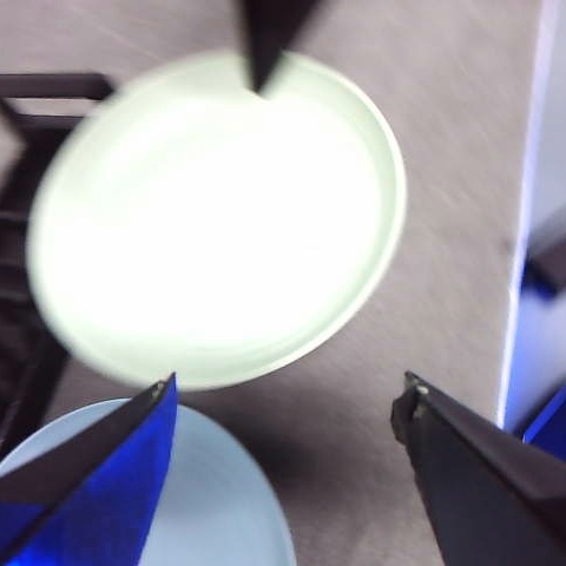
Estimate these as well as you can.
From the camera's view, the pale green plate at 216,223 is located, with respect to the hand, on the left.
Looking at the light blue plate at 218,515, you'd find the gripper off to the right in this shot.
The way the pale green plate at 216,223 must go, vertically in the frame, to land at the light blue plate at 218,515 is down.
